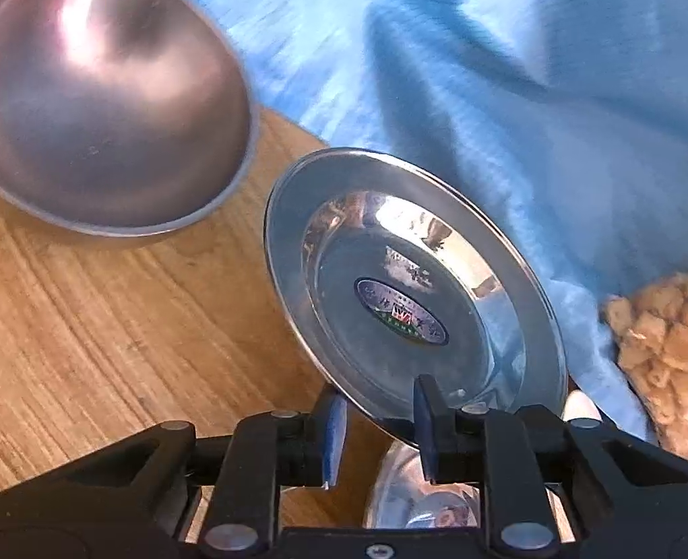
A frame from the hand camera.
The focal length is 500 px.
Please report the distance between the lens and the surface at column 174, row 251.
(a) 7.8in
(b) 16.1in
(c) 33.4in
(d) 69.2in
a
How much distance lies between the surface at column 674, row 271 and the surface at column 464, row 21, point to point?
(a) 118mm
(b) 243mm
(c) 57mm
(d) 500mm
b
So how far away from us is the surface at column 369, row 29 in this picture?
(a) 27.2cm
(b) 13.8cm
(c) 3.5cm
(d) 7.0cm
a
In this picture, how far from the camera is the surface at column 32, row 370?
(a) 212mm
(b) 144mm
b
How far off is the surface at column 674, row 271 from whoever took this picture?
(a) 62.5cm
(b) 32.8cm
b
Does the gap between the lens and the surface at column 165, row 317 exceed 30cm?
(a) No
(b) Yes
a
